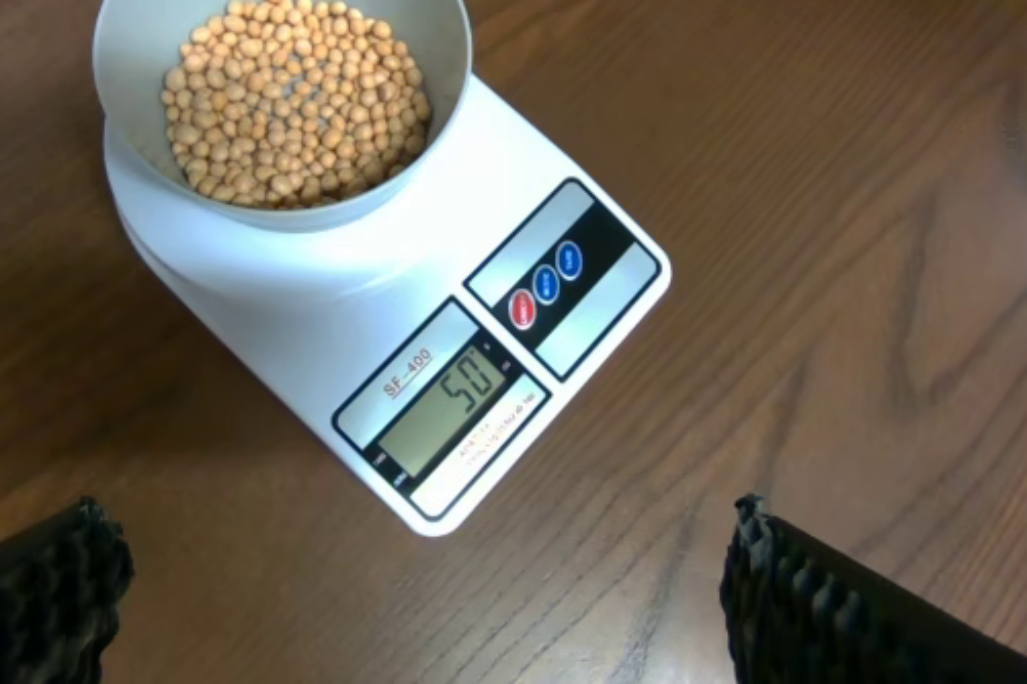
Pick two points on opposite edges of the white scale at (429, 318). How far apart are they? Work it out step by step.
True size ≈ 15.1 cm
Opposite edges: (245, 364), (504, 104)
Size in pixels = √((504 - 245)² + (364 - 104)²) = 367 px
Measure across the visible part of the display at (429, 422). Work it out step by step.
True size ≈ 5.1 cm
Opposite edges: (394, 458), (490, 363)
Size in pixels = √((490 - 394)² + (458 - 363)²) = 135 px
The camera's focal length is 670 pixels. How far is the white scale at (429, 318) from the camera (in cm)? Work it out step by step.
Depth = focal length · true size / size in pixels = 670 · 15.1 / 367 = 27.6 cm
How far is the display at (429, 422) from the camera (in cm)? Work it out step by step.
Depth = focal length · true size / size in pixels = 670 · 5.1 / 135 = 25.3 cm
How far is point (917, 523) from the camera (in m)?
0.27
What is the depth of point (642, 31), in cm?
32.6
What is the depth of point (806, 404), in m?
0.28
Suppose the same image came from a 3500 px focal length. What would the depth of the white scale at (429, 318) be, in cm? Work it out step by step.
Depth = focal length · true size / size in pixels = 3500 · 15.1 / 367 = 144.0 cm
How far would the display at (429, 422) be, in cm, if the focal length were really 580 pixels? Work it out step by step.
Depth = focal length · true size / size in pixels = 580 · 5.1 / 135 = 21.9 cm
